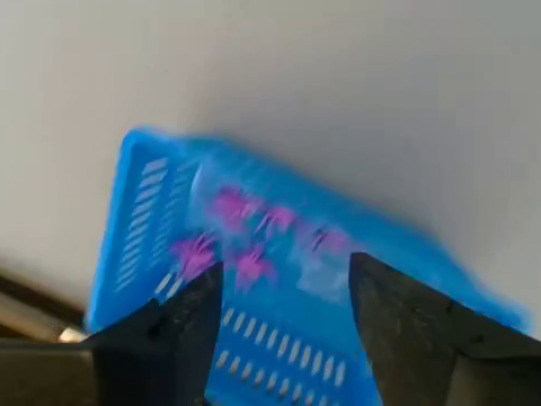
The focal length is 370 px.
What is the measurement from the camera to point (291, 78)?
0.166 metres

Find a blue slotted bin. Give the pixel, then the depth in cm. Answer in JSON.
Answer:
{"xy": [162, 203], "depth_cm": 17.3}

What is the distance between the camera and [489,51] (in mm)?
148

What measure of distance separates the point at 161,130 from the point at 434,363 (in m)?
0.164

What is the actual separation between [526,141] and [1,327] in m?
0.372

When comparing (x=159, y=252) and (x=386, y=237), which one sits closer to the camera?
(x=386, y=237)

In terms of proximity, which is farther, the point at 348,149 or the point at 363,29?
the point at 348,149

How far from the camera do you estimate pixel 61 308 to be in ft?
0.876

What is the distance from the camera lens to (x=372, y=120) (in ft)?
0.546

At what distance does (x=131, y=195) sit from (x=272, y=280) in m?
0.100

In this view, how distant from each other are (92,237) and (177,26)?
0.144 metres

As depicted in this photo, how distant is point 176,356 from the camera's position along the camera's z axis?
0.193 feet

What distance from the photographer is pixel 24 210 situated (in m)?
0.234

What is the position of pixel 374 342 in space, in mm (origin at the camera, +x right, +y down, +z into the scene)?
(25, 33, 88)

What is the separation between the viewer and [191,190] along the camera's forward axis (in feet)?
0.648

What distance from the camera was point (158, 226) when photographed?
0.179 meters

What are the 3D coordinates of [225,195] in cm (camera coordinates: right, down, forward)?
(-2.4, -0.4, 19.5)

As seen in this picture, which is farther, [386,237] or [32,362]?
[386,237]
